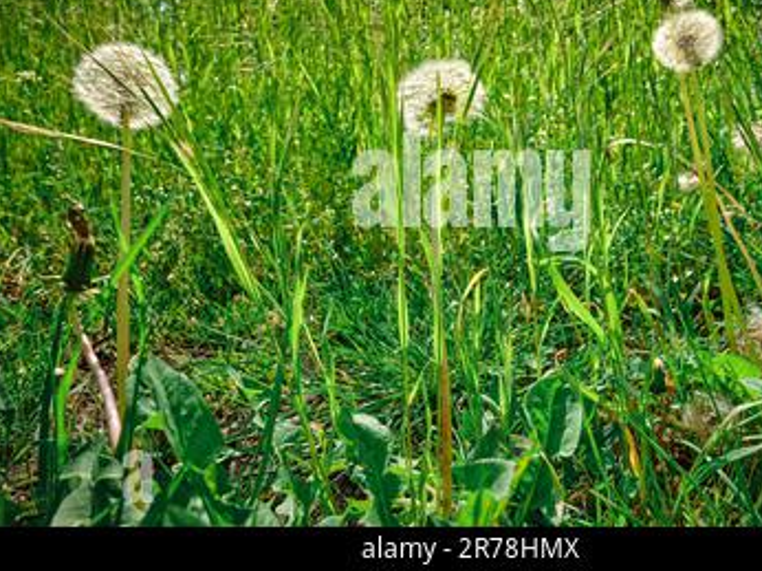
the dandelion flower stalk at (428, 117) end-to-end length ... 8.7 inches.
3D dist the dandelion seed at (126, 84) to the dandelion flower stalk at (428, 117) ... 5.8 inches.
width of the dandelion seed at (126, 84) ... 1.8 inches.
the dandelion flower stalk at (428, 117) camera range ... 23.7 inches.
